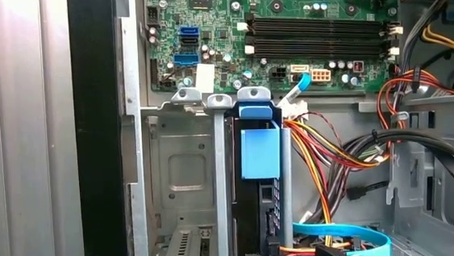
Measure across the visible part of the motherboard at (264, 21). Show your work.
Physical size ≈ 23.9 cm
Opposite edges: (146, 21), (395, 21)
Size in pixels = 395 - 146 = 249 px
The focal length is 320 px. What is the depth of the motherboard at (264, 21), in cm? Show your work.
Distance = focal length · physical size / size in pixels = 320 · 23.9 / 249 = 30.7 cm
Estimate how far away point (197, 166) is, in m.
0.319
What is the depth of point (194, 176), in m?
0.320
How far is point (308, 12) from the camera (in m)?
0.308
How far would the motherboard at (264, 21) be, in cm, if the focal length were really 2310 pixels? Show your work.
Distance = focal length · physical size / size in pixels = 2310 · 23.9 / 249 = 221.7 cm
